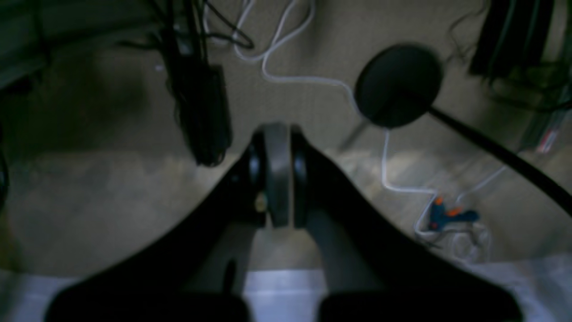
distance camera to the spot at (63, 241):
31.9 in.
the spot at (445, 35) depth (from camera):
20.4 in.
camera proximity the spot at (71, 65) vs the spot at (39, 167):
The spot at (71, 65).
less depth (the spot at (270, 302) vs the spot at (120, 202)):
The spot at (120, 202).
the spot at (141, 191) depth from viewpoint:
29.0 in.
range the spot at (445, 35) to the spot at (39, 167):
41.9 in.
